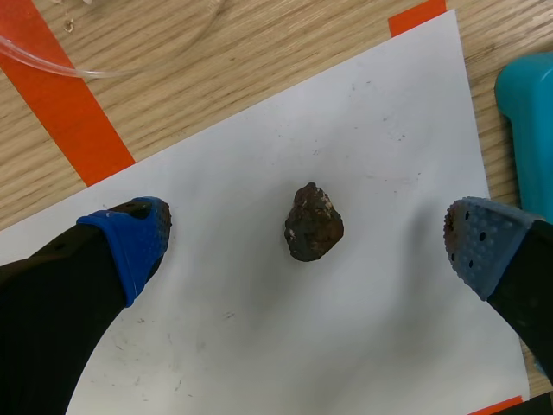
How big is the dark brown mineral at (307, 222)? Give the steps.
True span ~ 2.3 cm
Endpoints: (293, 199), (326, 252)
Apparent span = sqrt((326 - 293)**2 + (252 - 199)**2) = 62 px
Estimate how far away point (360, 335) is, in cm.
16.0
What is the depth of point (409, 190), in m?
0.134
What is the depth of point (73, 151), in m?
0.116
